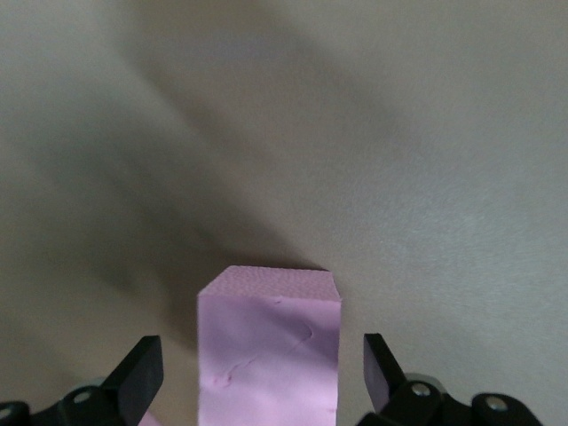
nearer item, the pink block at column 269, row 346 vs the surface at column 532, row 182:
The pink block at column 269, row 346.
measured depth of the surface at column 395, row 333:
0.199 m.
the surface at column 499, row 29 depth (from camera):
0.186 m.
the surface at column 26, row 76 depth:
0.204 m.
the surface at column 55, row 377 depth:
0.213 m.
